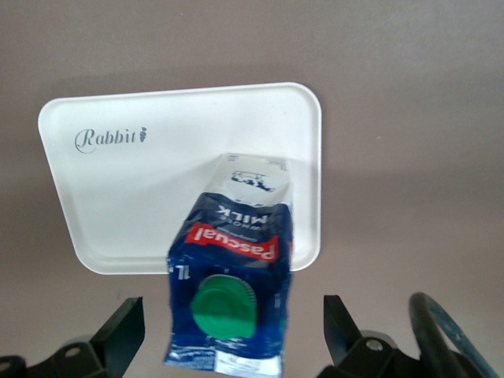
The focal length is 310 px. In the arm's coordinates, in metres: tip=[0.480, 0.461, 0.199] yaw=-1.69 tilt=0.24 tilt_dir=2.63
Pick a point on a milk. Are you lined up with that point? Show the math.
Milk: at (229, 292)
Going straight down, the gripper lands at: (233, 301)
Error right in the picture ≈ -0.001 m
Error up in the picture ≈ 0.009 m
Picture right, in the arm's axes = (cos(yaw), sin(yaw)) = (cos(-1.69), sin(-1.69)) = (-0.119, -0.993)
Picture up, in the arm's axes = (-sin(yaw), cos(yaw)) = (0.993, -0.119)
Move = error right * picture right + error up * picture up = -0.001 * (-0.119, -0.993) + 0.009 * (0.993, -0.119) = (0.009, 0.000) m
Target = tip + move = (0.480, 0.461) + (0.009, 0.000) = (0.489, 0.461) m
Length of the move = sqrt(0.009^2 + 0.000^2) = 0.009 m
Lined up (within 0.02 m)? 0.009 < 0.02, so yes
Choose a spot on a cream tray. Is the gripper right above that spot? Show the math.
Cream tray: at (119, 190)
Going straight down, the gripper lands at: (233, 301)
Error right in the picture ≈ -0.161 m
Error up in the picture ≈ -0.005 m (measured in the arm's xy plane; from this camera angle, the point appears above the landing spot)
Picture right, in the arm's axes = (cos(yaw), sin(yaw)) = (cos(-1.69), sin(-1.69)) = (-0.119, -0.993)
Picture up, in the arm's axes = (-sin(yaw), cos(yaw)) = (0.993, -0.119)
Move = error right * picture right + error up * picture up = -0.161 * (-0.119, -0.993) + (-0.005) * (0.993, -0.119) = (0.014, 0.160) m
Target = tip + move = (0.480, 0.461) + (0.014, 0.160) = (0.494, 0.621) m
Length of the move = sqrt(0.014^2 + 0.160^2) = 0.161 m
Lined up (within 0.02 m)? 0.161 >= 0.02, so no
